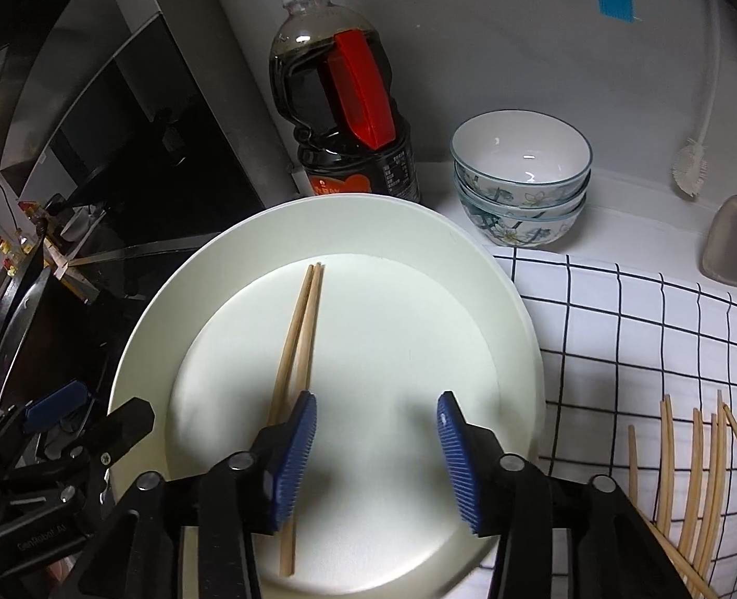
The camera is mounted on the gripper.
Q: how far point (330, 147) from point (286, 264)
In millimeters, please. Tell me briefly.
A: Straight line: 113 mm.
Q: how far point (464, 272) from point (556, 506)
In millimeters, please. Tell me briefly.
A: Straight line: 157 mm.
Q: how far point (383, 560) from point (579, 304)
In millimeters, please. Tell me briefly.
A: Straight line: 228 mm.
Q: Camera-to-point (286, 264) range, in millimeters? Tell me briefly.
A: About 288 mm from the camera.
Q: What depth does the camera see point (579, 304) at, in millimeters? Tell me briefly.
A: 212 mm or so.
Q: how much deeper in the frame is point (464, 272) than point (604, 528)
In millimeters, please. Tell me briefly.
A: 155 mm behind.
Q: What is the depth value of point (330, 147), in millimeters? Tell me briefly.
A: Point (330, 147) sits about 238 mm away.
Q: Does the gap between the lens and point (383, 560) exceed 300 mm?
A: no
